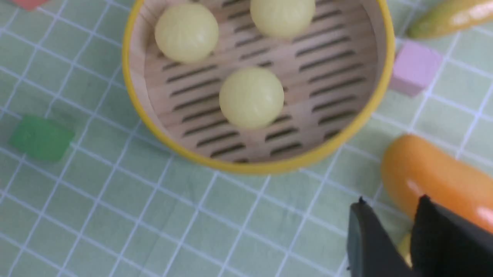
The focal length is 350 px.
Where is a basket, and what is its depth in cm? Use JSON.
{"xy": [331, 65], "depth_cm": 30.7}
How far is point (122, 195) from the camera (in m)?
0.36
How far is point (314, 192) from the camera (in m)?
0.33
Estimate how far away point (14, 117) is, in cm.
39.9
